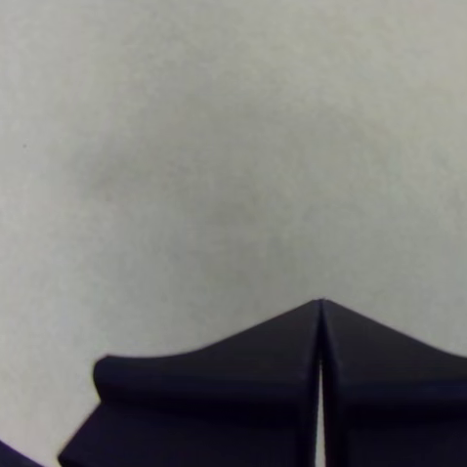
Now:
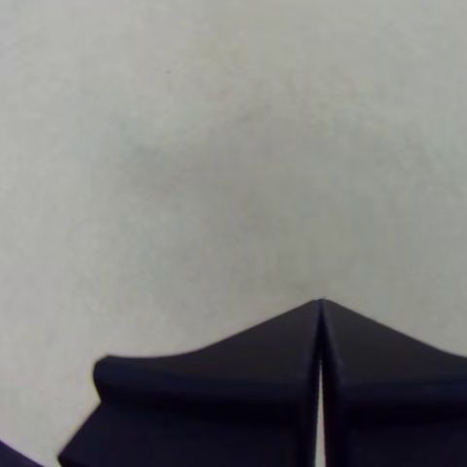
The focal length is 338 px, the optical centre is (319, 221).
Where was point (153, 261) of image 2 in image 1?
[52, 348]
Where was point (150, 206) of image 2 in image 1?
[35, 295]
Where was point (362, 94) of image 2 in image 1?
[227, 119]
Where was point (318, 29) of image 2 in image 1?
[173, 52]
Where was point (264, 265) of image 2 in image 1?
[149, 336]
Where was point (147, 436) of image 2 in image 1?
on the gripper
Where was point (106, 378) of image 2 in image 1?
on the gripper
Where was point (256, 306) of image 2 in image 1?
hidden
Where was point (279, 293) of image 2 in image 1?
hidden
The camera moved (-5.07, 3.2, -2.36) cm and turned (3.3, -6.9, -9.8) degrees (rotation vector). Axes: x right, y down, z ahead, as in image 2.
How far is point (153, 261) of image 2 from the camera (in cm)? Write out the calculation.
Same point in image 1: (52, 348)
Lens distortion: too large to triangulate
Depth ≈ 17.3 cm
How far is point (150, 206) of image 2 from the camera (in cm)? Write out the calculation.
Same point in image 1: (35, 295)
Lens distortion: too large to triangulate
Depth ≈ 17.6 cm
